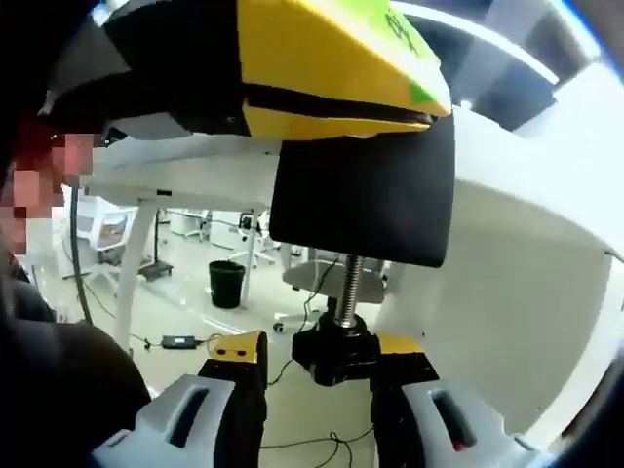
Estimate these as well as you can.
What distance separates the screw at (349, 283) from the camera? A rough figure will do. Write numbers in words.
seven centimetres
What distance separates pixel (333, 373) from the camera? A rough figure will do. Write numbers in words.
seven centimetres
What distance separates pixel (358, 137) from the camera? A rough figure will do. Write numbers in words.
five centimetres
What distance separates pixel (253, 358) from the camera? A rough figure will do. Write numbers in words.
seven centimetres
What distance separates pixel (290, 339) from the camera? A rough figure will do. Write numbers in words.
one hundred one centimetres
